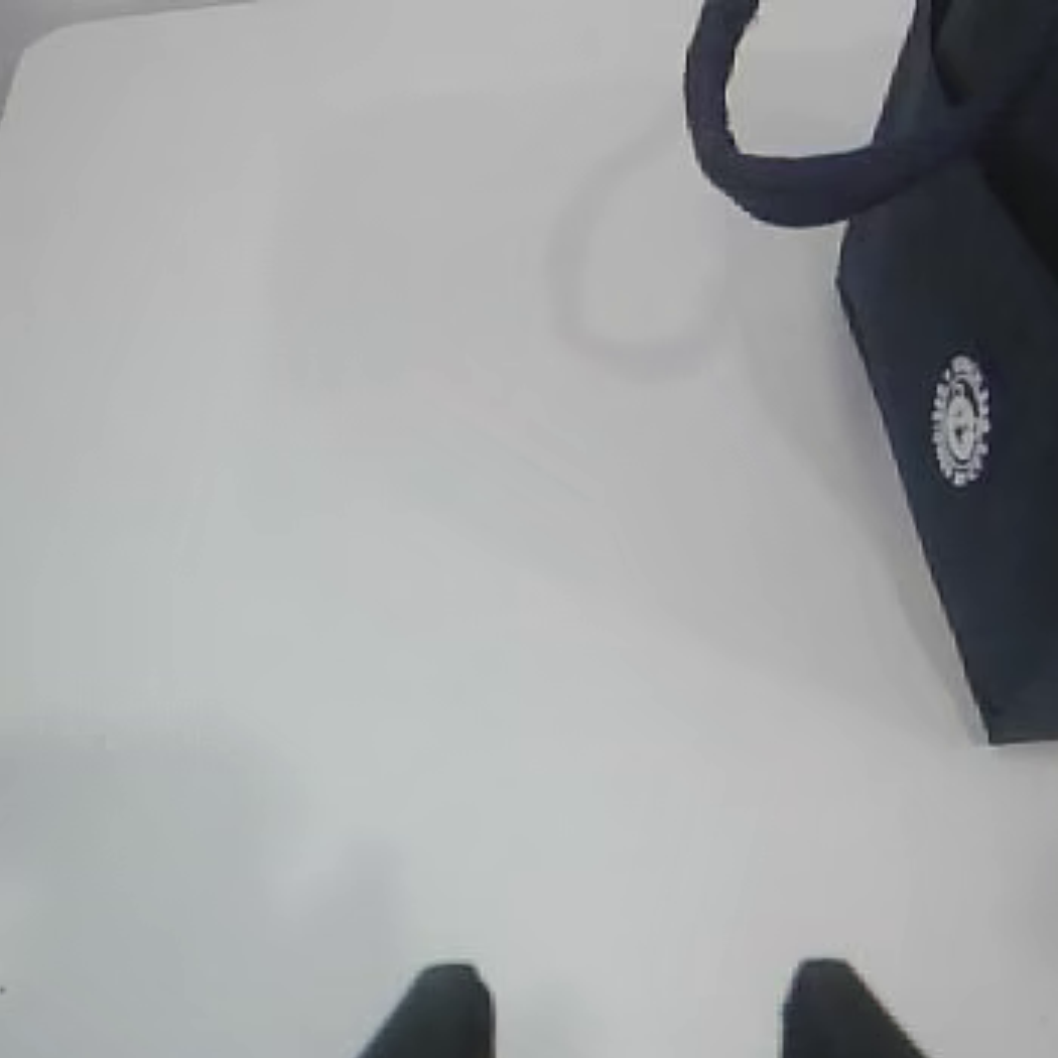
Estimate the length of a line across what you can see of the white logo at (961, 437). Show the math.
Physical span ≈ 3.4 cm
Edges: (961, 355), (961, 485)
Span in pixels = 485 − 355 = 130 px
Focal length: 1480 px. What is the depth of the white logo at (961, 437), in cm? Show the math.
Distance from the camera = focal length × physical span / span in pixels = 1480 × 3.4 / 130 = 38.7 cm
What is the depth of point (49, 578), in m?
0.487
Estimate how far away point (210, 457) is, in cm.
51.6
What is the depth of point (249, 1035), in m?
0.382
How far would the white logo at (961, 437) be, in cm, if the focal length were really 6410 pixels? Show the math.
Distance from the camera = focal length × physical span / span in pixels = 6410 × 3.4 / 130 = 167.6 cm
